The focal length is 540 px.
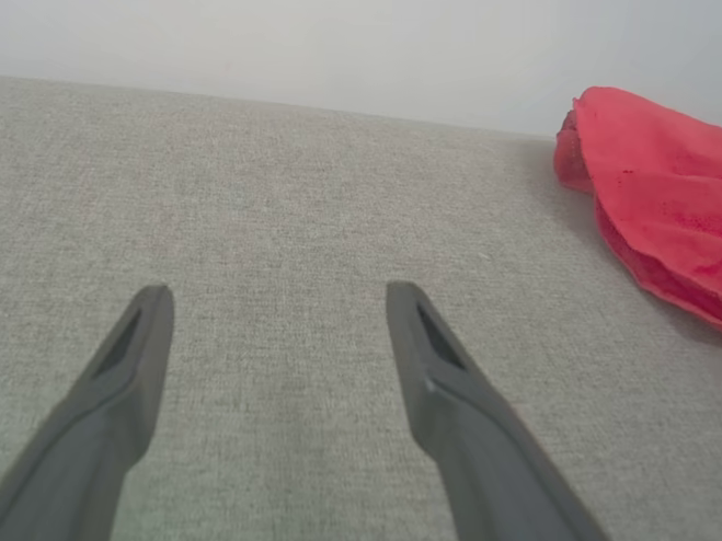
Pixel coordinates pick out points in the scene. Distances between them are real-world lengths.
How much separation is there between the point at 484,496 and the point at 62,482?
0.05 m

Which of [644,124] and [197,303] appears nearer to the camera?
[197,303]

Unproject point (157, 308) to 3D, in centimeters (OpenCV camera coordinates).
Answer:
(-3.6, 0.7, 9.4)

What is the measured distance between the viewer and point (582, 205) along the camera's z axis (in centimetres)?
30.3

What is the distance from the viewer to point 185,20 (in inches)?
17.84

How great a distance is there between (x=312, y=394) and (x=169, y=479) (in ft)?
0.16

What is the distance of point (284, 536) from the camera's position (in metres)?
0.14

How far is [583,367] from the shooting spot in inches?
8.27

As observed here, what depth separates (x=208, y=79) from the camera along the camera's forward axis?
49.5 cm

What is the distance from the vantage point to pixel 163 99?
322 millimetres

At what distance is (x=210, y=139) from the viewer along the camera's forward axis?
286 mm

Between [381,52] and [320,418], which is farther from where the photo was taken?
[381,52]

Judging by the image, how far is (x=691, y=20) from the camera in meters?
0.55

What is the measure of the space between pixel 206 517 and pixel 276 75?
0.44m

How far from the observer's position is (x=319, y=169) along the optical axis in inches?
11.00

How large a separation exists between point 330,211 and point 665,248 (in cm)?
15.2

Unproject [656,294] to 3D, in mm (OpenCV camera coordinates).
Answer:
(122, 9, 245)

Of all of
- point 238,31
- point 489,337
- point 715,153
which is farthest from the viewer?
point 238,31

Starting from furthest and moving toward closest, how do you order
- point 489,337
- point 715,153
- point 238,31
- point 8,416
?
point 238,31 > point 715,153 > point 489,337 > point 8,416

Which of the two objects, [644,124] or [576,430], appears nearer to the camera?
[576,430]

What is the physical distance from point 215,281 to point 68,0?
381mm

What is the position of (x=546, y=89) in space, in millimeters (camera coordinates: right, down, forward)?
(190, -188, 573)

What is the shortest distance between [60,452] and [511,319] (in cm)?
18.2
